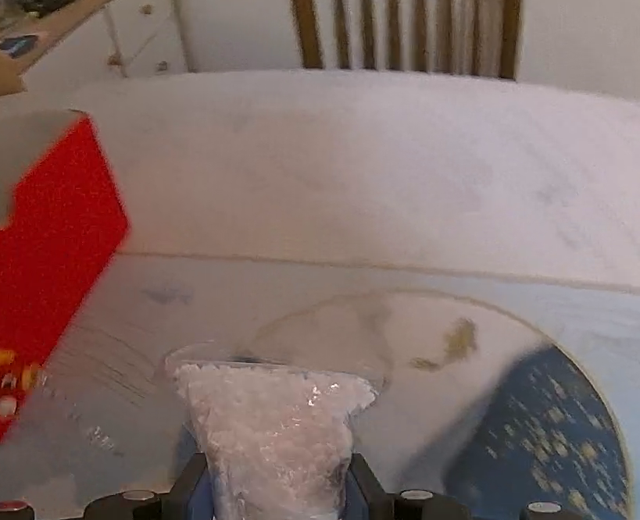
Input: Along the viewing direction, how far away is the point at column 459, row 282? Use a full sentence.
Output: The point at column 459, row 282 lies at roughly 380mm from the camera.
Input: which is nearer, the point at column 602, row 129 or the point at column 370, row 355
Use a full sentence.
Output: Of the point at column 370, row 355 and the point at column 602, row 129, the one nearer the lens is the point at column 370, row 355.
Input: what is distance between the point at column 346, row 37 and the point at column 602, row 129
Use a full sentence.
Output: The distance separating the point at column 346, row 37 and the point at column 602, row 129 is roughly 733mm.
